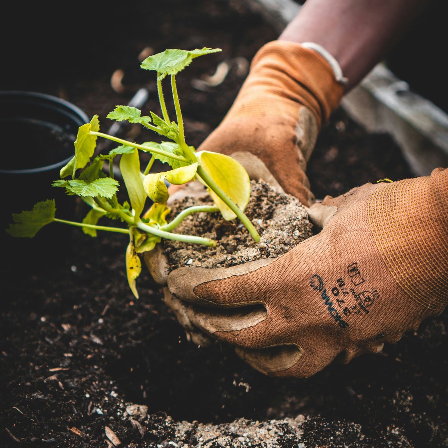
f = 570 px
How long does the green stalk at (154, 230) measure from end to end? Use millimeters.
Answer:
101 mm.
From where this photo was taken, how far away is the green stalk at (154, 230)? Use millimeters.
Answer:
455 mm.
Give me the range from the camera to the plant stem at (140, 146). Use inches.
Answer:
16.2 in.
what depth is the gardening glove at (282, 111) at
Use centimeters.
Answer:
53.8 cm.
